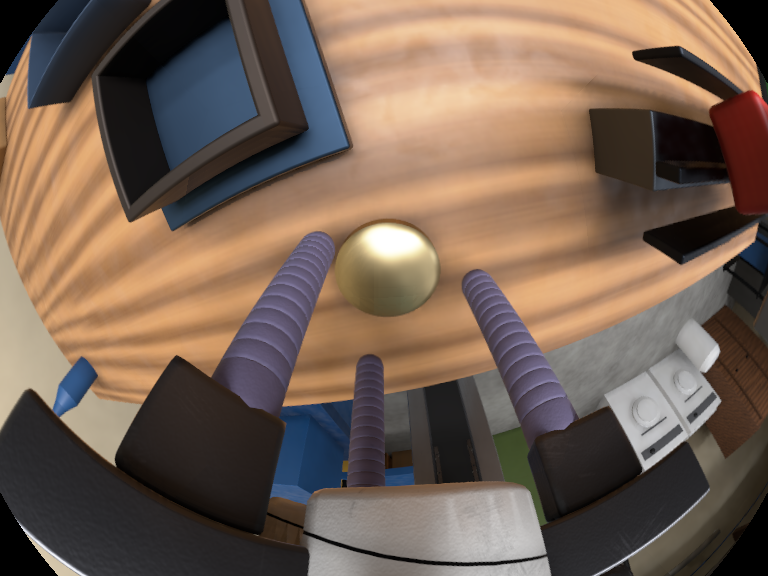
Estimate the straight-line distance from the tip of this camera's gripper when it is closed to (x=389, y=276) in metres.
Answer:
0.030

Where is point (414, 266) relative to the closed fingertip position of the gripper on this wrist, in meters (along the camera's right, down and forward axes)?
(0.017, -0.019, 0.024)

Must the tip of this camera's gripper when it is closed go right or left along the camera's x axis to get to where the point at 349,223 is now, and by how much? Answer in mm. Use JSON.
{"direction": "left", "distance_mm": 25}

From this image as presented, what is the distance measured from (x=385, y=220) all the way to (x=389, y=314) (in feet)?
0.214

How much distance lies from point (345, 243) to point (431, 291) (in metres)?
0.066

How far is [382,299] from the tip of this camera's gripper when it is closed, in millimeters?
36

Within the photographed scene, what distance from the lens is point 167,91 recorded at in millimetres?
91

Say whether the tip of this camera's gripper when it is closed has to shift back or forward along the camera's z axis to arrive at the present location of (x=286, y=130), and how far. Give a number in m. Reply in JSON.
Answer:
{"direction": "back", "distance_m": 0.047}

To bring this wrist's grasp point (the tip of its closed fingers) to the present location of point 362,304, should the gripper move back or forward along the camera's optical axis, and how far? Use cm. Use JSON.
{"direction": "forward", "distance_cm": 3.8}

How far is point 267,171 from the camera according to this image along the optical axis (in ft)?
0.415

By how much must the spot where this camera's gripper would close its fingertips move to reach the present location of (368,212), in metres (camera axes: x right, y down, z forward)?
(-0.012, -0.053, 0.020)

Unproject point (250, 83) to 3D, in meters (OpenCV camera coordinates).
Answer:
(-0.050, -0.076, 0.068)

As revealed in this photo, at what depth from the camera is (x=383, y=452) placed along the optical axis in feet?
0.348

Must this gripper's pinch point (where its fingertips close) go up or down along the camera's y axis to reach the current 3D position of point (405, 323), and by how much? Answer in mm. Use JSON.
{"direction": "down", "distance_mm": 22}

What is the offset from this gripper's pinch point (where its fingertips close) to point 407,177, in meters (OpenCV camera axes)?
(0.012, -0.073, 0.008)

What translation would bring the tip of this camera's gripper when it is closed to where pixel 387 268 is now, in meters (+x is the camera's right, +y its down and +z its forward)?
(0.000, -0.018, 0.024)

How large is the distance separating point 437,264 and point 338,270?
6.4 cm

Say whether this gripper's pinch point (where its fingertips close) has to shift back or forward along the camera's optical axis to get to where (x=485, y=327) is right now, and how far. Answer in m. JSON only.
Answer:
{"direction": "back", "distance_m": 0.045}

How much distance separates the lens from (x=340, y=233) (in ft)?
0.549

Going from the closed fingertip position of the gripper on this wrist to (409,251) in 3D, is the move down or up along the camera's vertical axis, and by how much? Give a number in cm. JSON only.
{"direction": "up", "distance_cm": 2.8}
